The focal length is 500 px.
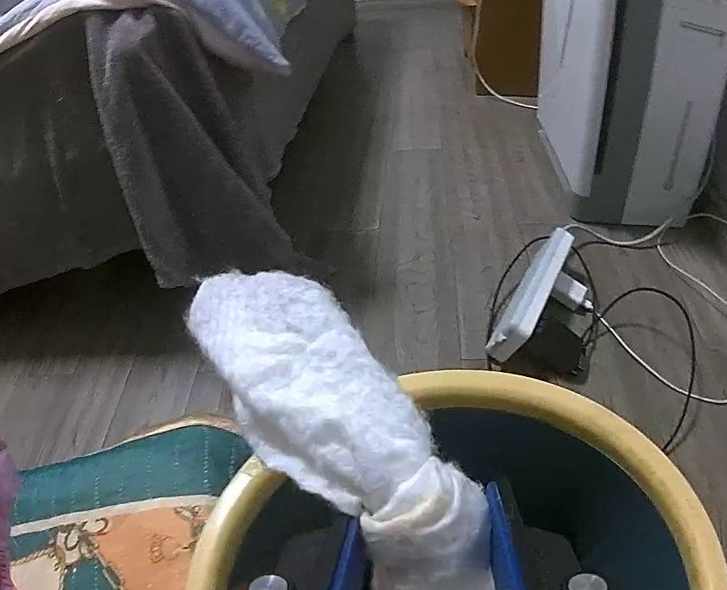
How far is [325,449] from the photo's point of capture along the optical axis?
10.0cm

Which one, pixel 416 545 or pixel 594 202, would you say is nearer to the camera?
pixel 416 545

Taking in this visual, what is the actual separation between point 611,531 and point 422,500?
0.721 ft

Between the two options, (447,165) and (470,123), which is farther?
(470,123)

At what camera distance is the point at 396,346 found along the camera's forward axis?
64.2cm

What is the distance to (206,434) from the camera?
0.298 m

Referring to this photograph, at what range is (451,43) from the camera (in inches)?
71.30

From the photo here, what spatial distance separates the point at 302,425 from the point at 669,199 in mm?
862

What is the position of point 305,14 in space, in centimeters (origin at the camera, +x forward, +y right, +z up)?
(97.4, -14.4, 62.4)

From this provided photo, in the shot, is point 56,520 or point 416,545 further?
point 56,520

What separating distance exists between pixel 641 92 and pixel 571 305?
360 millimetres

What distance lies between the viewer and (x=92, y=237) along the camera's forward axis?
0.621 metres

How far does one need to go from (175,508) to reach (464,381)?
0.180m

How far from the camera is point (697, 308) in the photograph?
0.625m

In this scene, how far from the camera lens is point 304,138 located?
1179 mm

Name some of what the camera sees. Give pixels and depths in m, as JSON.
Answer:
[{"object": "white tissue wad", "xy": [322, 389], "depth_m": 0.107}, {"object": "bin", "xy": [686, 500], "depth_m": 0.188}]

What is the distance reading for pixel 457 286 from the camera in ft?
2.352

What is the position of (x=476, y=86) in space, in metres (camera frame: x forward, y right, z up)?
(1.316, 0.301, 0.607)
